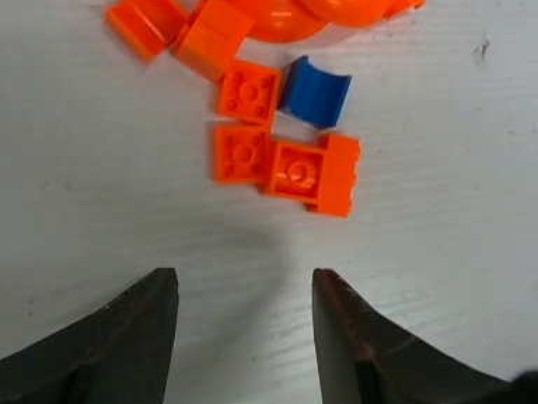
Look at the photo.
Question: How much jaw opening does the blue lego require? Measure in inches.
Answer: 0.7 inches

Question: Would you mind estimating how wide the orange square located at (251,86) is? Measure in inches.
Answer: 0.6 inches

Question: Kindly provide the distance between the blue lego located at (314,93) and the orange square located at (251,86).
(A) 1.4 inches (B) 0.7 inches
Answer: (B) 0.7 inches

Question: If I'm looking through this camera, how far away is the orange square located at (251,86)?
(A) 6.1 inches (B) 12.1 inches (C) 3.1 inches
Answer: (A) 6.1 inches

Question: How far back from the lens is the blue lego?
(A) 44.7 inches (B) 6.2 inches (C) 23.2 inches (D) 12.0 inches
Answer: (B) 6.2 inches

